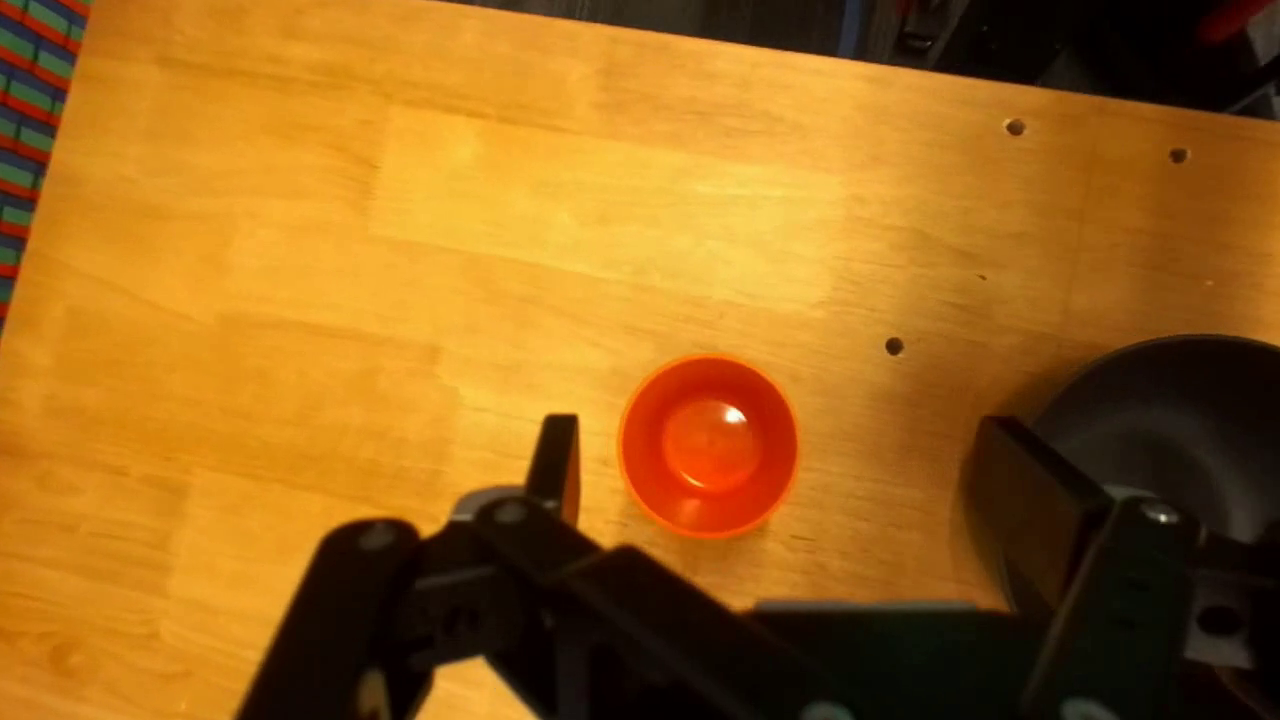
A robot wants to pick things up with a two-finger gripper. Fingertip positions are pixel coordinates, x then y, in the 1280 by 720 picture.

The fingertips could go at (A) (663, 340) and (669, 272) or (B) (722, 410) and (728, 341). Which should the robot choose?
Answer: B

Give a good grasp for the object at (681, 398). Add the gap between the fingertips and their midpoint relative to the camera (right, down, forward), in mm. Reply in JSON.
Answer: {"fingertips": [[629, 507], [803, 499]], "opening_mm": 87, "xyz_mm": [37, 71, 369]}

